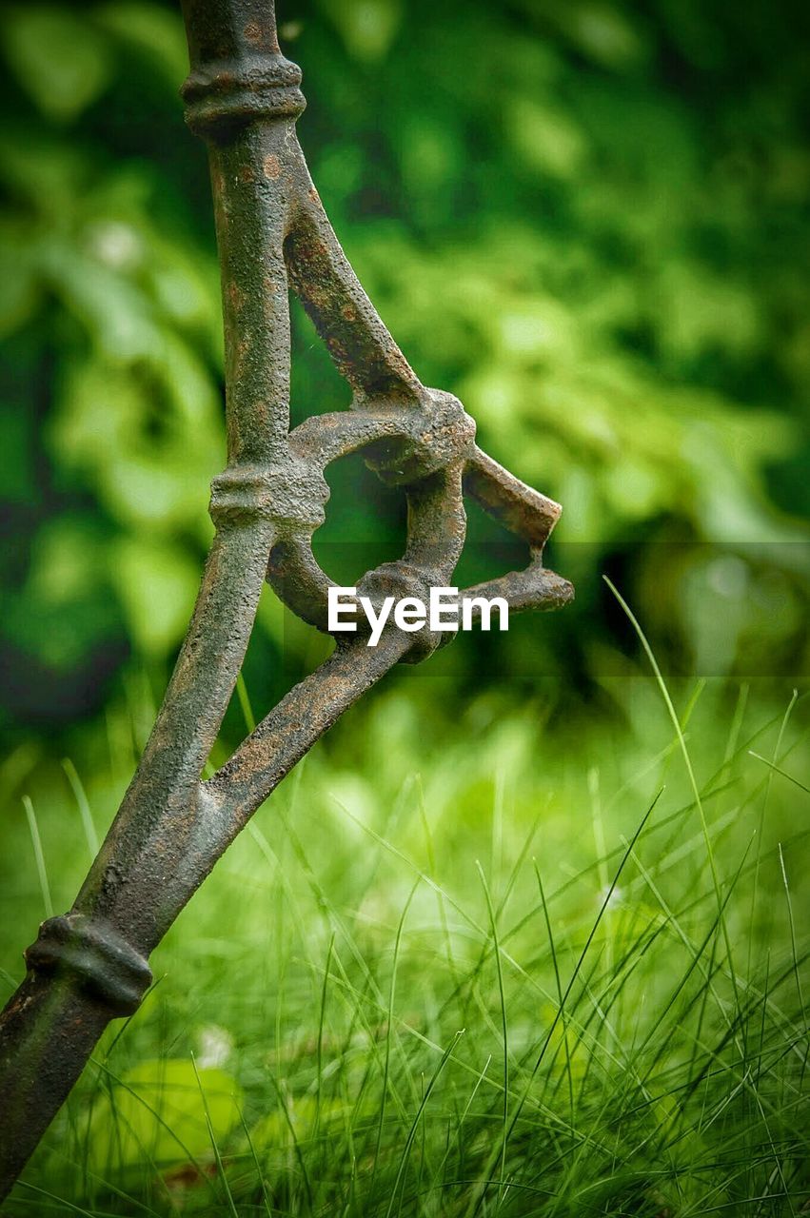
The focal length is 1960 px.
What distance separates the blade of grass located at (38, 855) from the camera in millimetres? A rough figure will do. About 762 mm
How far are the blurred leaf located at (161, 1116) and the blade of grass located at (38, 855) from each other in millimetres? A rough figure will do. About 112 mm
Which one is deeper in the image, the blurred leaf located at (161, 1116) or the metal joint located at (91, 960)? The blurred leaf
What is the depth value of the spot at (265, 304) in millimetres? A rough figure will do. About 622 mm
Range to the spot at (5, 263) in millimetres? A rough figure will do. About 999 mm
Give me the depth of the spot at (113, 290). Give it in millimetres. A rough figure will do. About 1008 mm
